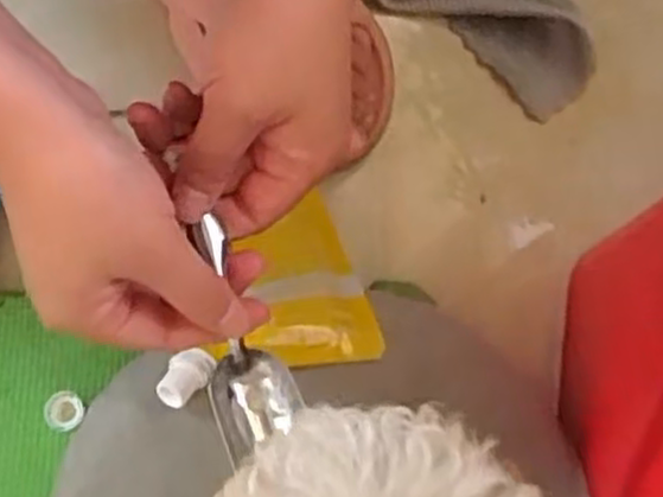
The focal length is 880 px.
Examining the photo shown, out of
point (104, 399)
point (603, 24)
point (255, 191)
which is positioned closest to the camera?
point (255, 191)

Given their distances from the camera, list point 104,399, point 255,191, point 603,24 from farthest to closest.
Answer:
point 603,24
point 104,399
point 255,191

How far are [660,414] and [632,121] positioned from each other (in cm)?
24.4

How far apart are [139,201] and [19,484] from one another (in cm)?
22.3

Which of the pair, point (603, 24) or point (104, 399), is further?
point (603, 24)

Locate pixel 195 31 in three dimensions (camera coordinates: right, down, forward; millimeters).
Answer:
(-81, -128, 503)

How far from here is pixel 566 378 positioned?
508mm

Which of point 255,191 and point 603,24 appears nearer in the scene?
point 255,191

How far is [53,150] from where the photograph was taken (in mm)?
275

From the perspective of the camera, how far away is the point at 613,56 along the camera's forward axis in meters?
0.582

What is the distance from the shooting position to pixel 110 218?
28.6cm

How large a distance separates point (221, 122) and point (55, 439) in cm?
22.2

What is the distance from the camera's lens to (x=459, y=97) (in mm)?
561

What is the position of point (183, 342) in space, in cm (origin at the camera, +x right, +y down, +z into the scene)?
(-5.7, 3.5, 32.8)

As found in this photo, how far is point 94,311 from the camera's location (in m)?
0.303

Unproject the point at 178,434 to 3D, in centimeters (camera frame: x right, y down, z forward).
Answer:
(-7.4, 8.7, 41.6)

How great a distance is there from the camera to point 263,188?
1.098ft

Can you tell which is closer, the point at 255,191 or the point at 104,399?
the point at 255,191

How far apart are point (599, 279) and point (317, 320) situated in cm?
14.8

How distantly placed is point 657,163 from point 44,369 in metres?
0.376

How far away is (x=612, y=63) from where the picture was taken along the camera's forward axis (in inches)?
22.86

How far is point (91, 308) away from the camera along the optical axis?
0.302 metres

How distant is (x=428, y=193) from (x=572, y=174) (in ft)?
0.296
